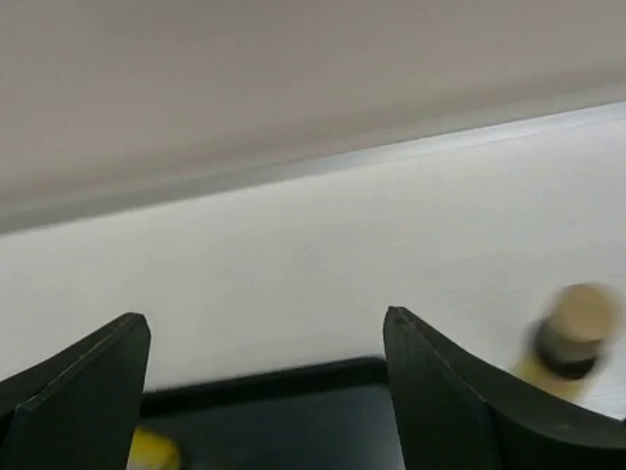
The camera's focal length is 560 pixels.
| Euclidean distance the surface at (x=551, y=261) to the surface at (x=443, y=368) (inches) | 14.1 |
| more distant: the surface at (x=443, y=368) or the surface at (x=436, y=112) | surface at (x=436, y=112) |
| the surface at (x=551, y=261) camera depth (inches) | 16.6 |
